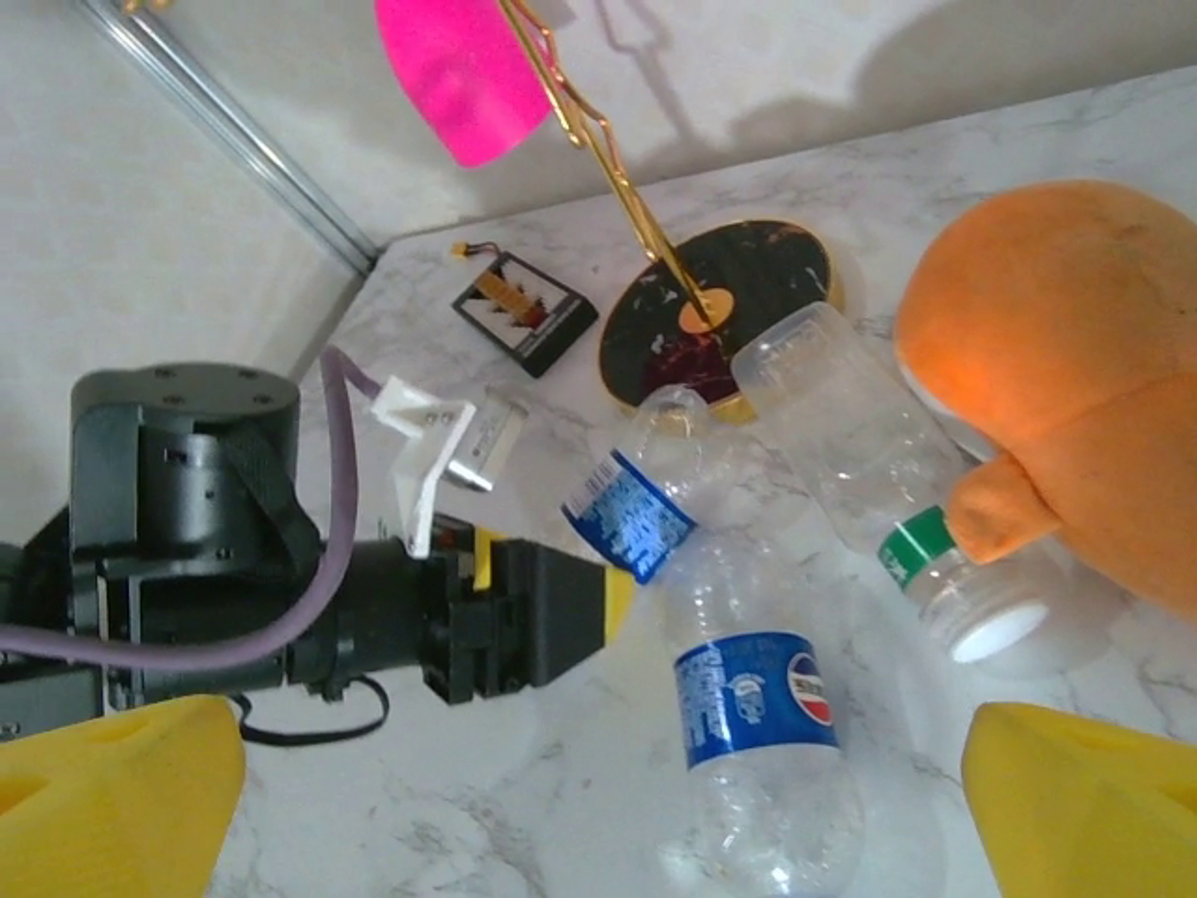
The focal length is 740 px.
Prompt: In the camera's frame, with x right, y up, z backward, what is the (x, y, z) position of the blue label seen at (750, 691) in centimeters?
Response: (5.4, -8.4, -26.2)

Prompt: Determine the vector, in centimeters, from the camera's origin to the bottle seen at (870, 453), with components along x right, y up, z backward.
Response: (11.1, 0.1, -30.0)

